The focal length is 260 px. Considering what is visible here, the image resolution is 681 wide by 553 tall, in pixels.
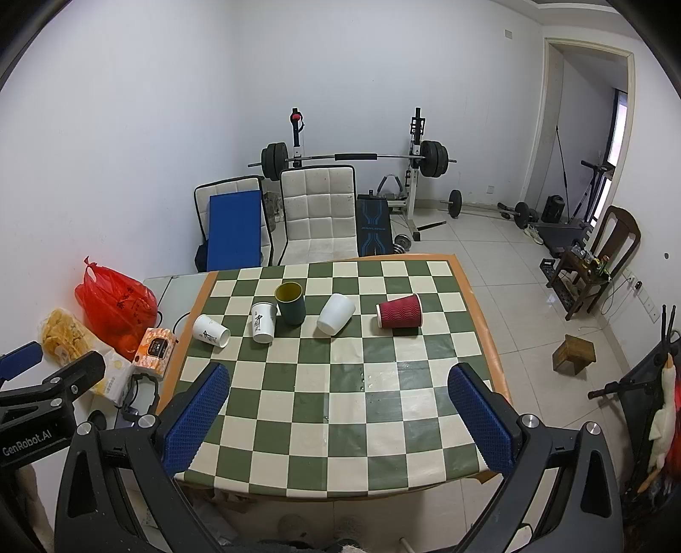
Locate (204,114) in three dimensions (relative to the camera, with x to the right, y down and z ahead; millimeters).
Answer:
(-883, -1153, 1298)

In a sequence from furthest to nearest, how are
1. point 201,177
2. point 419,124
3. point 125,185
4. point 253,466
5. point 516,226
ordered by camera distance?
point 516,226, point 419,124, point 201,177, point 125,185, point 253,466

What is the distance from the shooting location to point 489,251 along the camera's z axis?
2.169 metres

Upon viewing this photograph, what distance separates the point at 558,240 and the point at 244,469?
3.337m

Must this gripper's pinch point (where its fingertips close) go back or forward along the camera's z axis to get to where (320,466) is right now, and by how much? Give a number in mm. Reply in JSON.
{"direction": "forward", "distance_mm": 329}

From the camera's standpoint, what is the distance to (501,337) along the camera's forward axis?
4.901 feet

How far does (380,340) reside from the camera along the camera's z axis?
2.233 ft

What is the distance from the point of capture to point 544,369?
1.278 meters

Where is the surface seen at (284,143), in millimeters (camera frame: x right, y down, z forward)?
(-460, -1238, 1976)

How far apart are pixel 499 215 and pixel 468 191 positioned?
534 mm

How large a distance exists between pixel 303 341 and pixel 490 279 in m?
1.833

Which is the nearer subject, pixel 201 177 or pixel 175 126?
pixel 175 126

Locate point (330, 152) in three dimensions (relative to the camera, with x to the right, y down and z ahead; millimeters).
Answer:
(-66, -1296, 2276)

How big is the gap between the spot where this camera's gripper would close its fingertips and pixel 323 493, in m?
0.479

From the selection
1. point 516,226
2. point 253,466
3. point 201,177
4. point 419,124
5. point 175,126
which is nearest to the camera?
point 253,466

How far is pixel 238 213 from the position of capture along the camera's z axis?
4.358 ft

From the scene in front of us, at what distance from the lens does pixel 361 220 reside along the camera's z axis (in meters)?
2.145

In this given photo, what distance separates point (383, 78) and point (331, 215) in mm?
1549

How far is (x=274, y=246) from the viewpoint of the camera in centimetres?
178.5

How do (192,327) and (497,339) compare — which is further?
(497,339)

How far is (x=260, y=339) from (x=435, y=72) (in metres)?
2.601

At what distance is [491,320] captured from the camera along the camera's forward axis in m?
1.608

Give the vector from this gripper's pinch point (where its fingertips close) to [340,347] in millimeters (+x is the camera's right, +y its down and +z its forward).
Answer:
(6, 120, 541)

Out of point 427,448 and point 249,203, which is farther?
point 249,203

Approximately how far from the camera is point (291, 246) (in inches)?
59.97

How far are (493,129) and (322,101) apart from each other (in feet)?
5.888

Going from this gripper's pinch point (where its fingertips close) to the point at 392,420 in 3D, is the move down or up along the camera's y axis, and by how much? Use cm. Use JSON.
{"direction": "down", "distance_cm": 26.1}
